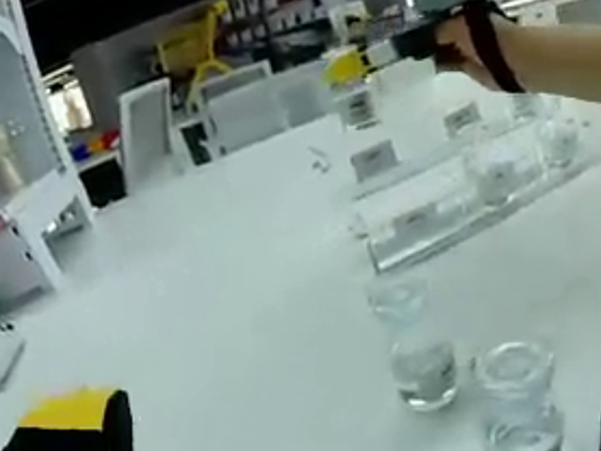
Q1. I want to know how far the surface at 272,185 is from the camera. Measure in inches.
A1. 34.4

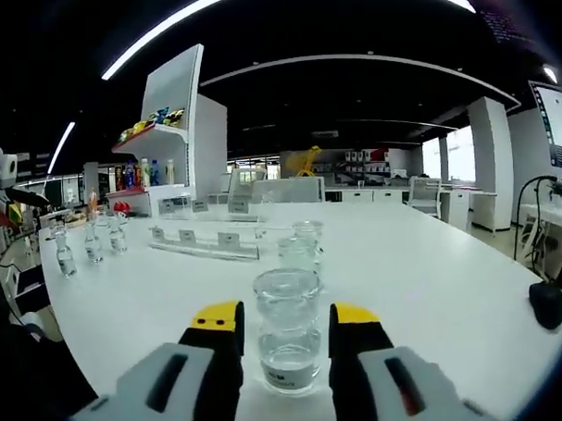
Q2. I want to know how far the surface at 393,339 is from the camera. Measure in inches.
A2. 5.2

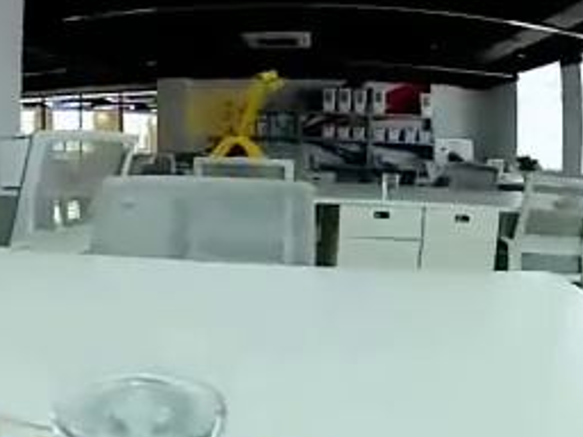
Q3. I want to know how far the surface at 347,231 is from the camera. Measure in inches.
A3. 86.8

